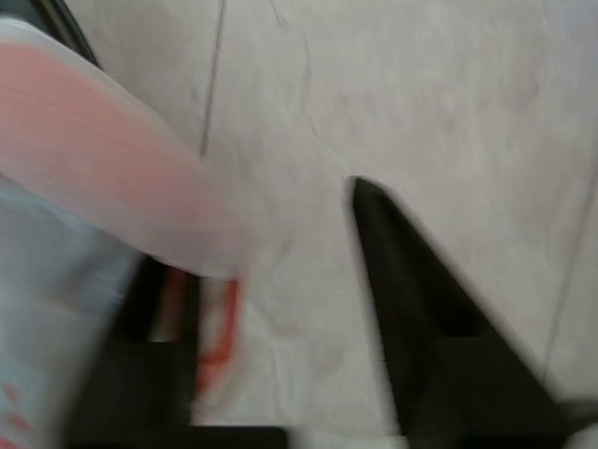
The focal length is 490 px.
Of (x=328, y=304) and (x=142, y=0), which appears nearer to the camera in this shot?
(x=142, y=0)

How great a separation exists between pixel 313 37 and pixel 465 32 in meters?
0.105

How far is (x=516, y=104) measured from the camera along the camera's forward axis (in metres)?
0.364

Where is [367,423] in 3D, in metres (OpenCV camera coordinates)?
(0.053, 0.163, 0.414)

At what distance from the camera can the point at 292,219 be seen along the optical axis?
36.4cm

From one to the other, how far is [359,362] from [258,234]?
132mm

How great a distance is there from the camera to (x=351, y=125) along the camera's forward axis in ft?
1.153

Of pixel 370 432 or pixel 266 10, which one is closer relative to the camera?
pixel 266 10

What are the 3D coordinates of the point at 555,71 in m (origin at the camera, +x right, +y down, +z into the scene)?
(0.177, -0.107, 0.361)

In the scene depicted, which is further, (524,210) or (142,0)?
(524,210)

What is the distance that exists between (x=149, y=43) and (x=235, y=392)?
27.1 cm

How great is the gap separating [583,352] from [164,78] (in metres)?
0.391

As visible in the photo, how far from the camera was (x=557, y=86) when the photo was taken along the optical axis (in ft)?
1.196

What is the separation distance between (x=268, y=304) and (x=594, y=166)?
0.261 m

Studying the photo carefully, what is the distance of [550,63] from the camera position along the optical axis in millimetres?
360

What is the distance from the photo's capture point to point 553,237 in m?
0.395

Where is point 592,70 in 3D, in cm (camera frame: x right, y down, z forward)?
(20.4, -10.8, 36.5)

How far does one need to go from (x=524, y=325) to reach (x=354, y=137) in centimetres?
20.5

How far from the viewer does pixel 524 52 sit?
355mm

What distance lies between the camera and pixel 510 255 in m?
0.394

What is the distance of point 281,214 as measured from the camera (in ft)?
1.188
